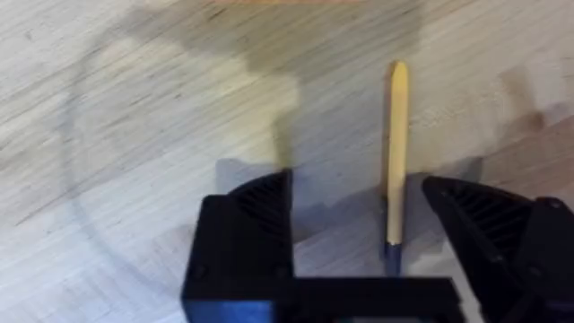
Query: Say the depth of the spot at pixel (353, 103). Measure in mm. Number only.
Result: 196
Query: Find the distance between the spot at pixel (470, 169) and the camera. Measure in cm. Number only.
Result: 21.2
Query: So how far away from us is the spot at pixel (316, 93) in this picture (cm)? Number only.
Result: 19.3
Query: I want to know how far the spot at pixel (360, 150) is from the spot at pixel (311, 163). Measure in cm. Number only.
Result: 3.2
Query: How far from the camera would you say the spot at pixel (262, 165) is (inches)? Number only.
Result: 7.9
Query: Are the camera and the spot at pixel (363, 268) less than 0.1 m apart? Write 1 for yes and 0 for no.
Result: 0
